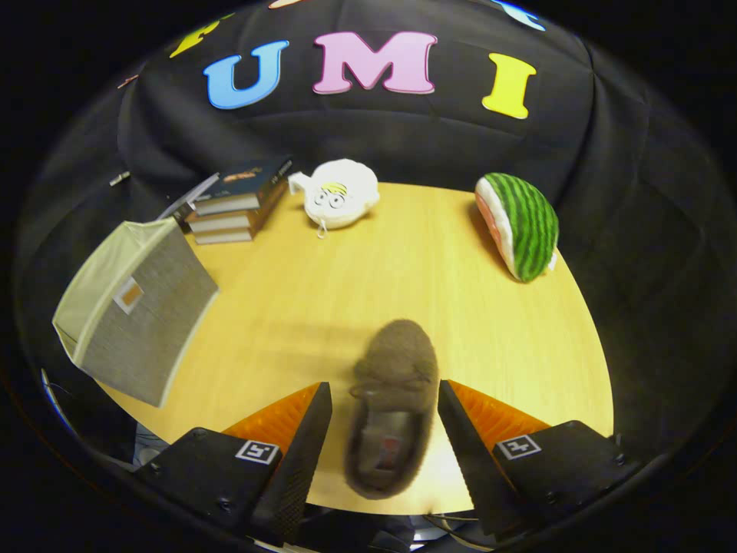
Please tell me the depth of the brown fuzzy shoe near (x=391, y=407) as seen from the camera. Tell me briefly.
The distance from the camera to the brown fuzzy shoe near (x=391, y=407) is 211 millimeters.
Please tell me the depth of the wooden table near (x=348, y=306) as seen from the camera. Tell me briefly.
The distance from the camera to the wooden table near (x=348, y=306) is 379 millimeters.
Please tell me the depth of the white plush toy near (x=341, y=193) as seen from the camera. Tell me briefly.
The distance from the camera to the white plush toy near (x=341, y=193) is 475 millimeters.
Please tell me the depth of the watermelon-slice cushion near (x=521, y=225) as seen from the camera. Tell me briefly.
The distance from the camera to the watermelon-slice cushion near (x=521, y=225) is 374 millimeters.
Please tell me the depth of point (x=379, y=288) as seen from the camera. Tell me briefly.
The distance from the camera to point (x=379, y=288) is 405 millimeters.
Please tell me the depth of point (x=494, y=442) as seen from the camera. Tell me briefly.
The distance from the camera to point (x=494, y=442) is 68 millimeters.
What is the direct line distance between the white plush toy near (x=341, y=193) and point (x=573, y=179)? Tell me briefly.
Between the white plush toy near (x=341, y=193) and point (x=573, y=179), the distance is 860 millimeters.
